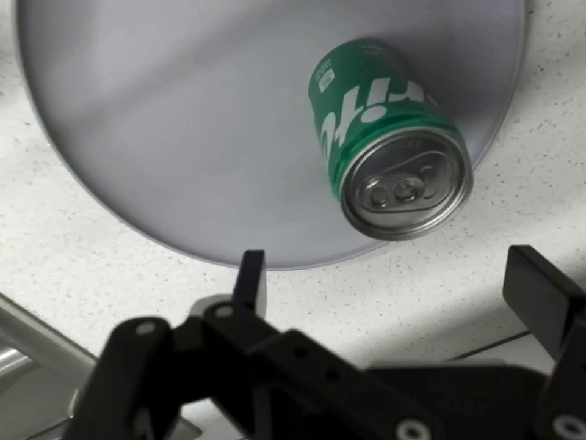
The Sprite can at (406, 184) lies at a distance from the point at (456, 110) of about 12.0 cm.
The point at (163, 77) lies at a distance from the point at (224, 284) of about 16.8 cm.
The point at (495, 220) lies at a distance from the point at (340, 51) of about 18.4 cm.
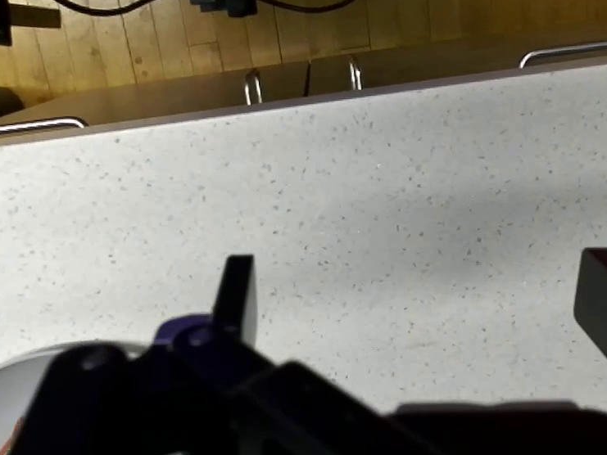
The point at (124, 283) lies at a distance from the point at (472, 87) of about 23.7 cm.
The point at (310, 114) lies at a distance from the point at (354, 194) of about 5.3 cm.
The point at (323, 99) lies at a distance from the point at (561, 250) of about 16.9 cm.
